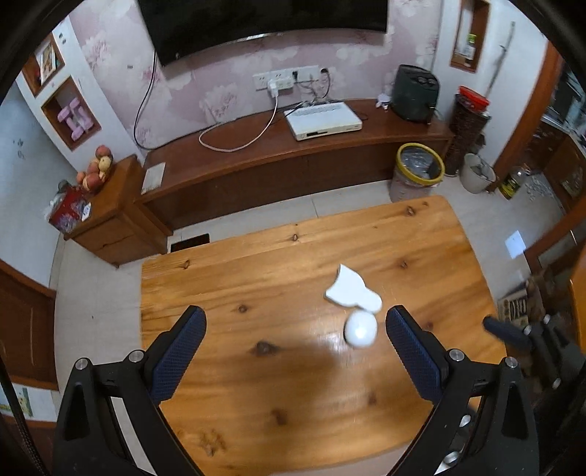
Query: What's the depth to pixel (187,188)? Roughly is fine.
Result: 94 centimetres.
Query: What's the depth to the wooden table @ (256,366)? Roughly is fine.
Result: 29 centimetres.
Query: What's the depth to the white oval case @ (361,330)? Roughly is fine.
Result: 29 centimetres.
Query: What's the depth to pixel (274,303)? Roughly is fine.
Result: 34 centimetres.
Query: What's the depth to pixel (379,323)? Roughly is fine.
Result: 31 centimetres.
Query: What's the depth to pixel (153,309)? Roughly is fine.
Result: 34 centimetres.
